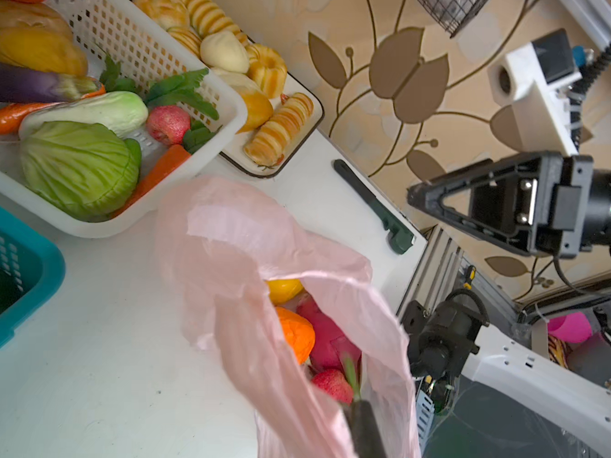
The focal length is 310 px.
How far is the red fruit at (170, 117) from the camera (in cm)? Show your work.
True span ≈ 5.2 cm
Opposite edges: (158, 140), (178, 106)
Span in the image = √((178 − 158)² + (140 − 106)²) = 39 px
Distance = focal length × true span ÷ span in the image = 310 × 5.2 ÷ 39 = 41.3 cm
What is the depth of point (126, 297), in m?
0.36
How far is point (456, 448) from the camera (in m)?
0.50
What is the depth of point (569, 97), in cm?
22.0
